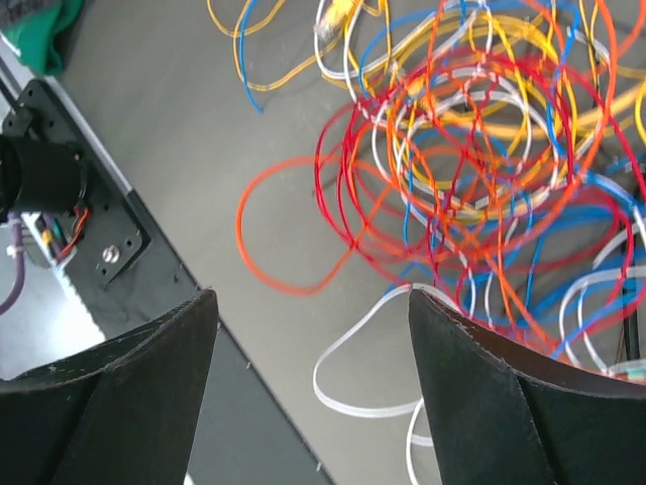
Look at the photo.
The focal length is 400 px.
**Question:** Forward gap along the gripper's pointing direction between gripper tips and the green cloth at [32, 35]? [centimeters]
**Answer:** 27.2 cm

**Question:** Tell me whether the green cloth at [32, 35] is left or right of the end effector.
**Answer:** Left

